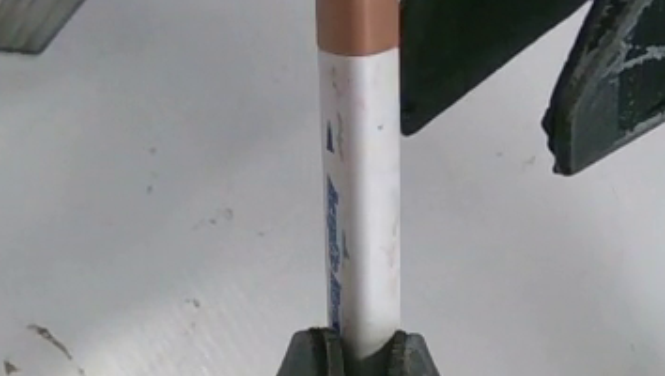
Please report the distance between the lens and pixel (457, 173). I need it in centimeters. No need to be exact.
43 cm.

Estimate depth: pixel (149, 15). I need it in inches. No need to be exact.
14 in.

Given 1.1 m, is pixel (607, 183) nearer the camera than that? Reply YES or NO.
YES.

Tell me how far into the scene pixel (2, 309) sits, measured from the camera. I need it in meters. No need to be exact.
0.27 m.

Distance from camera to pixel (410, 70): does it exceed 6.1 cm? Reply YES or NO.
YES.

